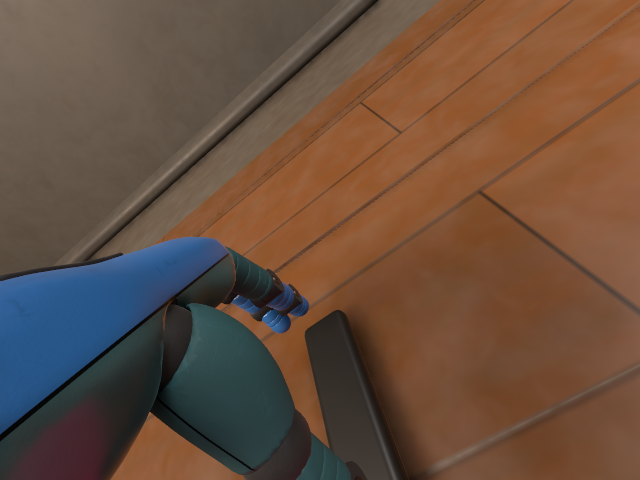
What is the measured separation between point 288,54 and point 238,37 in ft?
0.68

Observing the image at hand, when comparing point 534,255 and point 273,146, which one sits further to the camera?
point 273,146

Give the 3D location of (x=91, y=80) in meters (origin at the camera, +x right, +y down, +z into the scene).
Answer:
(-0.749, -0.523, 1.039)

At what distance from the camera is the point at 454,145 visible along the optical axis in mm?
288

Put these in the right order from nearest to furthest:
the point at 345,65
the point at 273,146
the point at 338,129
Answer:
1. the point at 338,129
2. the point at 273,146
3. the point at 345,65

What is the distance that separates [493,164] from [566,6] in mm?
208

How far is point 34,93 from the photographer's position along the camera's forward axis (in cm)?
102.6

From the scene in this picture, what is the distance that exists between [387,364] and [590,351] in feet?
0.34

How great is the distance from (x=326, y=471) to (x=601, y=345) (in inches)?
5.54

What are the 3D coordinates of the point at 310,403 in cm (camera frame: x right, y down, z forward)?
(-0.7, 11.4, 22.0)

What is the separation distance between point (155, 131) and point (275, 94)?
499 mm

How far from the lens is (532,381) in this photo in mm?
155

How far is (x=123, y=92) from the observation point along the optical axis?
1078 mm

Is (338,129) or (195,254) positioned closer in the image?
(195,254)

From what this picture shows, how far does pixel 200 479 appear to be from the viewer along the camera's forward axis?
23.8 cm

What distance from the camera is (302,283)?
0.986 feet

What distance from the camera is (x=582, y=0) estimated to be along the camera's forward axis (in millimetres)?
301

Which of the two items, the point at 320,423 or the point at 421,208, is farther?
the point at 421,208

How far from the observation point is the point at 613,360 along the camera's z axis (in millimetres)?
142

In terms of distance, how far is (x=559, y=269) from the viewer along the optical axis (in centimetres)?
17.7

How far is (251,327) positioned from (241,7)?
3.631 feet

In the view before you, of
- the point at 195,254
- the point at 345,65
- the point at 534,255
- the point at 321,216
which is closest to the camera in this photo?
the point at 195,254

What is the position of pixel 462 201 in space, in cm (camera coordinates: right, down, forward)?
(11.0, -3.0, 24.5)
